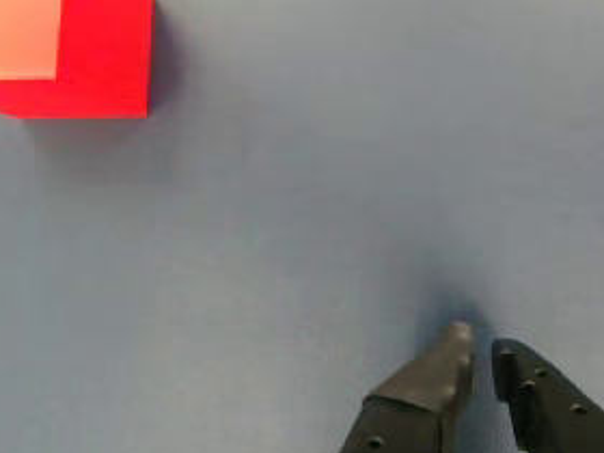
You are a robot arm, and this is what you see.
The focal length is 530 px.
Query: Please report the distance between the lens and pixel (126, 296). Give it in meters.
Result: 0.166 m
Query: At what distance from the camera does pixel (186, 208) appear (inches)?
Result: 6.4 in
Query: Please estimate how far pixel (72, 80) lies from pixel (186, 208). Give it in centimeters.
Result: 4.5 cm
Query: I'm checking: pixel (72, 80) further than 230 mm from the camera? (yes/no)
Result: no
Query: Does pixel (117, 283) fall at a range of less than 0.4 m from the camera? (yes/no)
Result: yes
